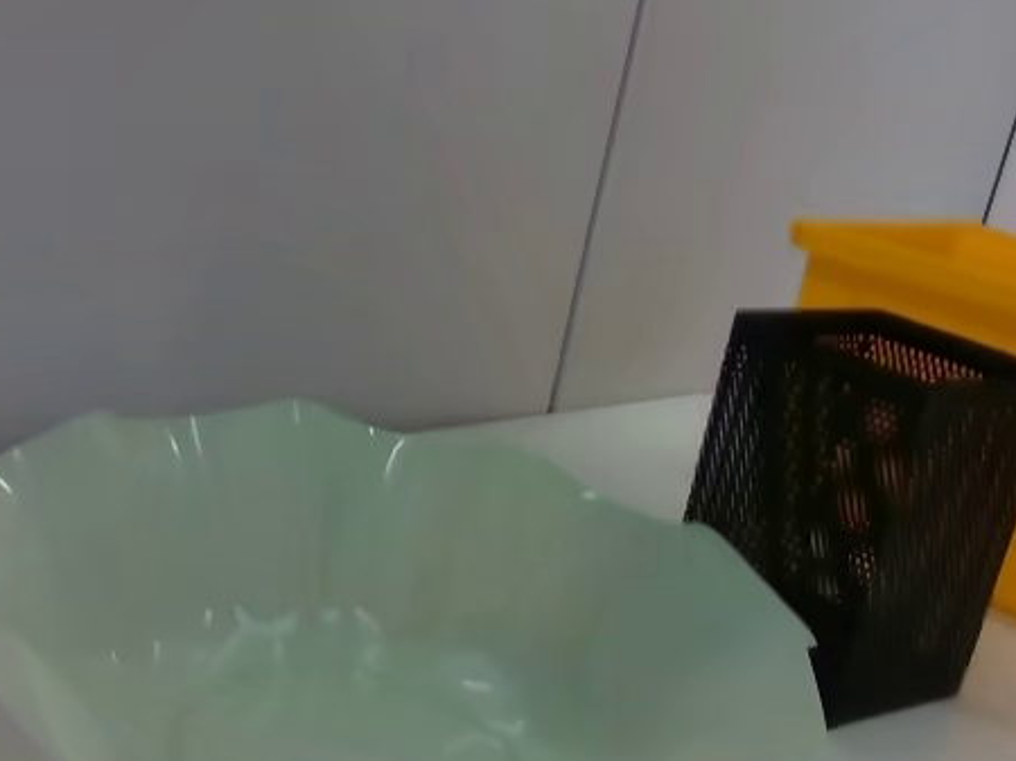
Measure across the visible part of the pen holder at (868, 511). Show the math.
True span ≈ 9.8 cm
Opposite edges: (696, 465), (1000, 566)
Apparent span = √((1000 - 696)² + (566 - 465)²) = 320 px
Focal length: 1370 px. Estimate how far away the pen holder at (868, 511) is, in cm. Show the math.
Depth = focal length · true span / apparent span = 1370 · 9.8 / 320 = 42.0 cm
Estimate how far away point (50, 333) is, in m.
0.485
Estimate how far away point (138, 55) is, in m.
0.465
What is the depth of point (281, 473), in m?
0.423
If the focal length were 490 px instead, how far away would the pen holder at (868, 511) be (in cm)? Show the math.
Depth = focal length · true span / apparent span = 490 · 9.8 / 320 = 15.0 cm
